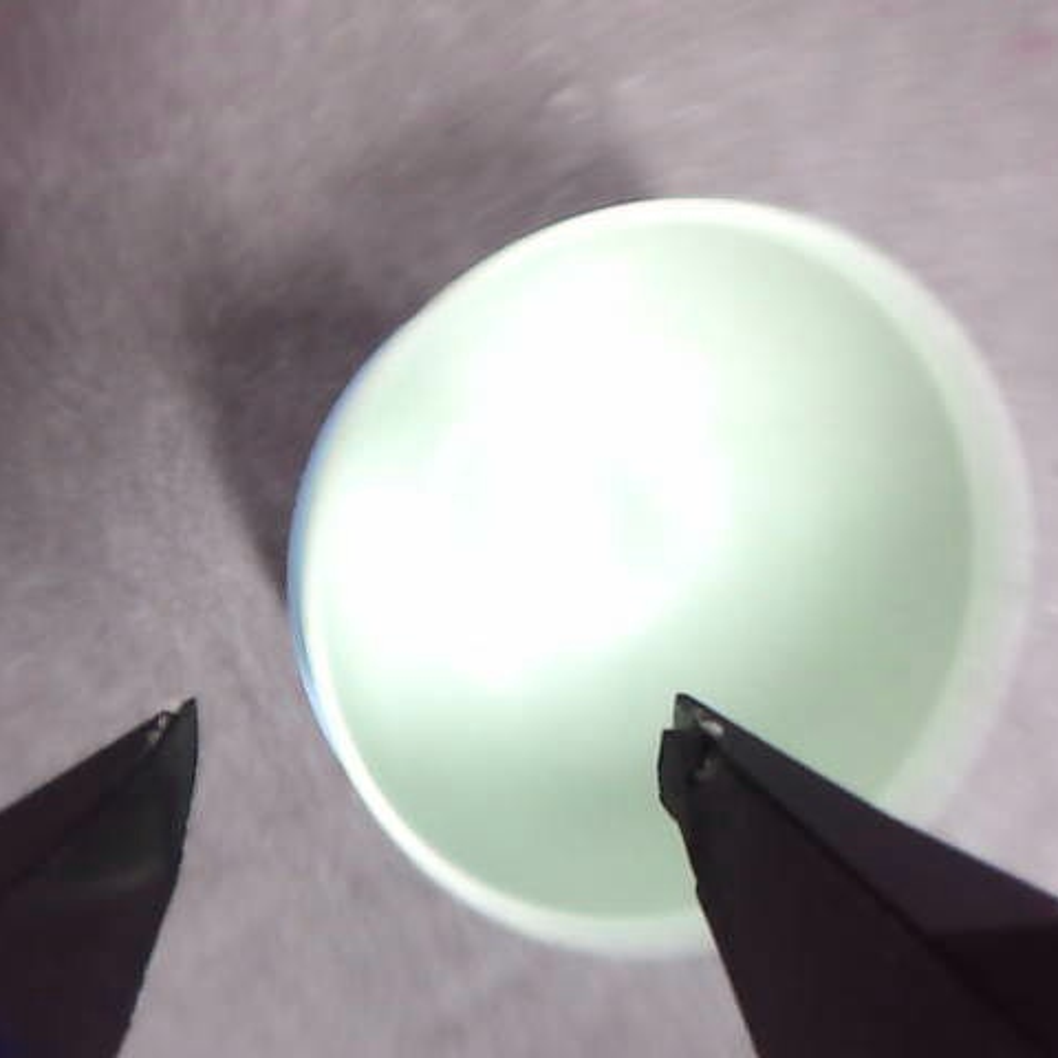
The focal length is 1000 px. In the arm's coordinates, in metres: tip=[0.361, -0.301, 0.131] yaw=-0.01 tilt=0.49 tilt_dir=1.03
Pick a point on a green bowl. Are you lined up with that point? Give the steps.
Green bowl: pixel (684, 450)
Spot straight below the gripper: (343, 686)
Error right in the picture ≈ 0.095 m
Error up in the picture ≈ 0.055 m
Picture right, in the arm's axes = (cos(yaw), sin(yaw)) = (cos(-0.01), sin(-0.01)) = (1.000, -0.010)
Picture up, in the arm's axes = (-sin(yaw), cos(yaw)) = (0.010, 1.000)
Move = error right · picture right + error up · picture up = 0.095 · (1.000, -0.010) + 0.055 · (0.010, 1.000) = (0.096, 0.054) m
New position = tip + move = (0.361, -0.301) + (0.096, 0.054) = (0.457, -0.247) m
Length of the move = √(0.096² + 0.054²) = 0.110 m
Lined up (within 0.02 m)? 0.110 ≥ 0.02, so no
